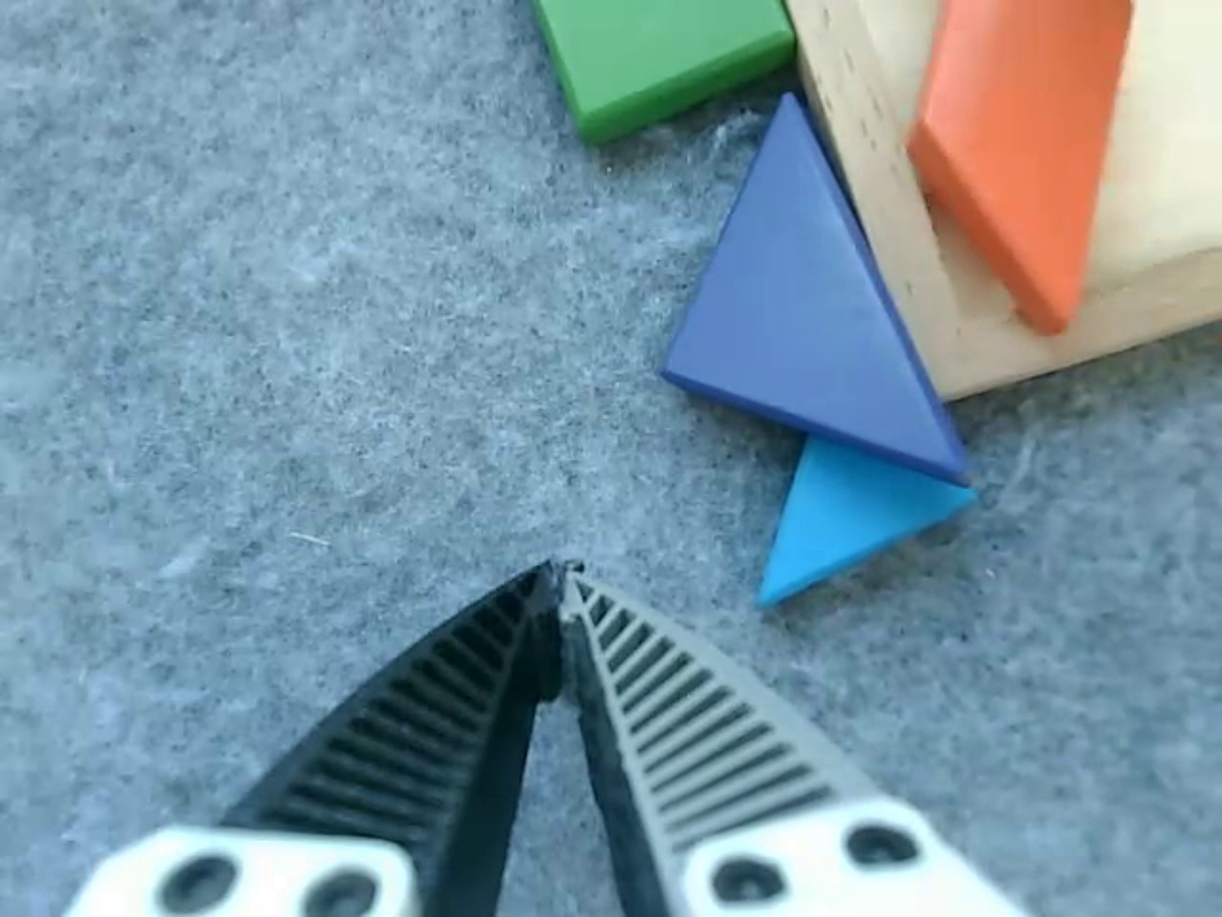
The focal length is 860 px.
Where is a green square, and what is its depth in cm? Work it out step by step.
Position in the image: (638, 62)
Endpoints: (560, 71), (768, 71)
Apparent size = 768 − 560 = 208 px
Physical size ≈ 3.2 cm
Distance from the camera = focal length × physical size / apparent size = 860 × 3.2 / 208 = 13.2 cm
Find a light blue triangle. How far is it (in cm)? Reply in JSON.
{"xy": [854, 505], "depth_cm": 12.2}
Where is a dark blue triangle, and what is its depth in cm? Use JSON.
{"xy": [791, 335], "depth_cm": 12.1}
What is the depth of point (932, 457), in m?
0.11
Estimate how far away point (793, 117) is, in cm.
12.9
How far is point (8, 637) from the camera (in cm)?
15.1
